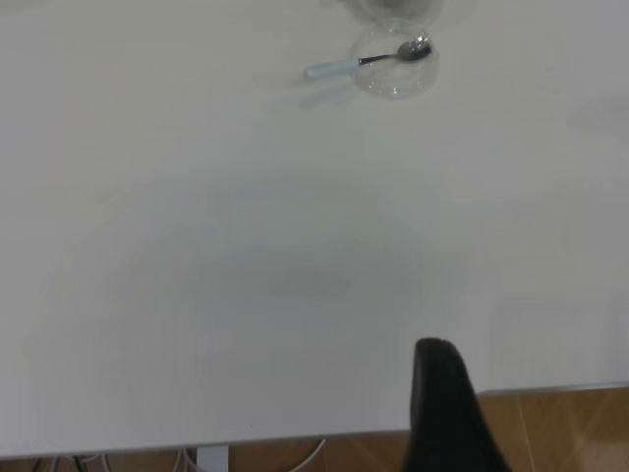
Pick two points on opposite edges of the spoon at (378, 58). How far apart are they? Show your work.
True size ≈ 12.8 cm
Endpoints: (306, 78), (430, 45)
Size in the image = √((430 − 306)² + (78 − 45)²) = 128 px
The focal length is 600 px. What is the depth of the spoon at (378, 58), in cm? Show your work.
Depth = focal length × true size ÷ size in the image = 600 × 12.8 ÷ 128 = 60.0 cm
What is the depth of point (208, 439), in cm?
44.4
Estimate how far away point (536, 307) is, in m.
0.48
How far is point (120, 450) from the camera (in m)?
0.45
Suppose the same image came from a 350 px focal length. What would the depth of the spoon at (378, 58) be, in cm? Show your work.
Depth = focal length × true size ÷ size in the image = 350 × 12.8 ÷ 128 = 35.0 cm
